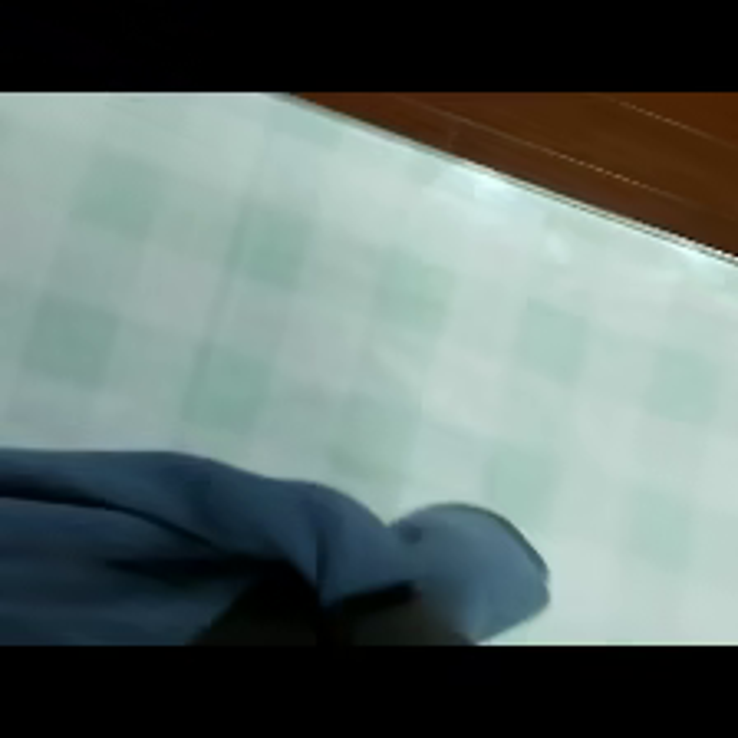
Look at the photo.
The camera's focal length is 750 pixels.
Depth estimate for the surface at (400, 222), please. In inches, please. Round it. approximately 16 inches
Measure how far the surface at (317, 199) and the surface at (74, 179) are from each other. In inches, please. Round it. approximately 5 inches
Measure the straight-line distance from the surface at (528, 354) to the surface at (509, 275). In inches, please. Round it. approximately 2 inches
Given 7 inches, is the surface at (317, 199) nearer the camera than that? no
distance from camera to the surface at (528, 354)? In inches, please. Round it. approximately 16 inches
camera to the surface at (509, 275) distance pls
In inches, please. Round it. approximately 16 inches
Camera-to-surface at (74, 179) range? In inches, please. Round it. approximately 15 inches
